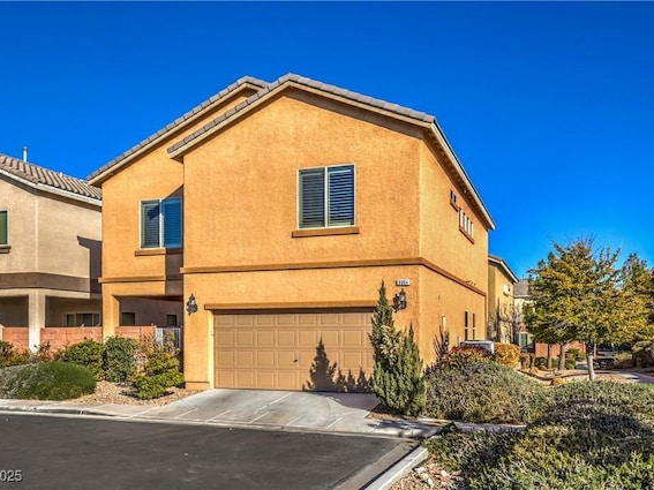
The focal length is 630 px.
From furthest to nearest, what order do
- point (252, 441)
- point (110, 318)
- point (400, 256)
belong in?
1. point (110, 318)
2. point (400, 256)
3. point (252, 441)

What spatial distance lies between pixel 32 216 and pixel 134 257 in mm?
4629

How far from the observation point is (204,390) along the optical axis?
16685mm

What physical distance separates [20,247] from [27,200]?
1666mm

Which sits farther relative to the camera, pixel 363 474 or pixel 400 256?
pixel 400 256

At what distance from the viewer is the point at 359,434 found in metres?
12.1

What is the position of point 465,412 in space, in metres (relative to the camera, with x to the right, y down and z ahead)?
(2.83, 3.42, 12.92)

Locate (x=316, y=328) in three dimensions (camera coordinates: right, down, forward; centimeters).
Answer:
(-27, 213, 1616)

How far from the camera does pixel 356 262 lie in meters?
15.6

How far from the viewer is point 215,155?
17.3 meters

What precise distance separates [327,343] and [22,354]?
1078cm

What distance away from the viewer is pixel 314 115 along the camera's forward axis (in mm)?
16390

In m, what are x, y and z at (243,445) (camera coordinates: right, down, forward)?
(-1.46, 3.52, 11.07)

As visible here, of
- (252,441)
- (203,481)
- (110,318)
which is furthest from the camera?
(110,318)

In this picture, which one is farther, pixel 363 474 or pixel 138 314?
pixel 138 314

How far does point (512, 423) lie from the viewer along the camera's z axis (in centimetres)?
1249

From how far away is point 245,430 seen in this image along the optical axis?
12.6 meters

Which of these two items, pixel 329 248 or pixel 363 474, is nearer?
pixel 363 474

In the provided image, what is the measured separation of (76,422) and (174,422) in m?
2.15

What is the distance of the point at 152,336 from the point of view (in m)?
19.2

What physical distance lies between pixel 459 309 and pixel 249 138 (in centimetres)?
944

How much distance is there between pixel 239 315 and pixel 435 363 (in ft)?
17.8

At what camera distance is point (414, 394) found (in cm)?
1314
